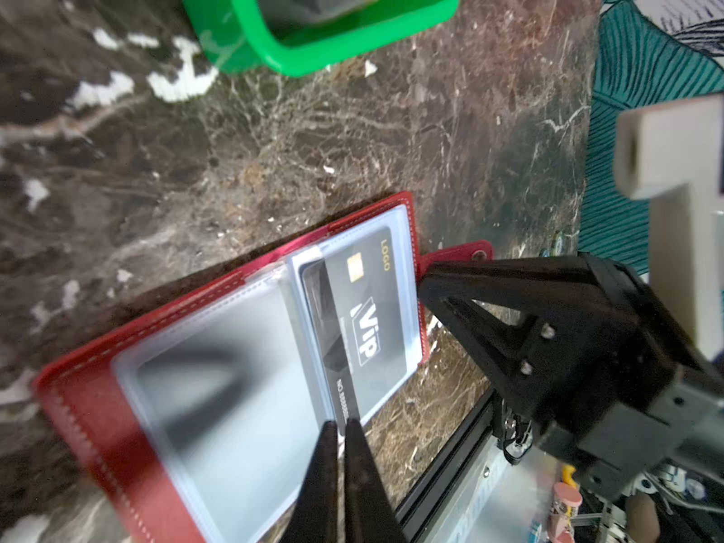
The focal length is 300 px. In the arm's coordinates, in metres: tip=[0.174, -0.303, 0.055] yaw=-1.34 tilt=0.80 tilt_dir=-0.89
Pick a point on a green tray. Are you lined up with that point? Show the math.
Green tray: pixel (334, 42)
Spot straight below the gripper: (277, 393)
Error right in the picture: about -0.001 m
Error up in the picture: about 0.105 m
Picture right, in the arm's axes = (cos(yaw), sin(yaw)) = (cos(-1.34), sin(-1.34)) = (0.229, -0.973)
Picture up, in the arm's axes = (-sin(yaw), cos(yaw)) = (0.973, 0.229)
Move = error right * picture right + error up * picture up = -0.001 * (0.229, -0.973) + 0.105 * (0.973, 0.229) = (0.102, 0.025) m
Goal = tip + move = (0.174, -0.303) + (0.102, 0.025) = (0.276, -0.278) m
Length of the move = sqrt(0.102^2 + 0.025^2) = 0.105 m
Lined up (within 0.02 m)? 0.105 >= 0.02, so no
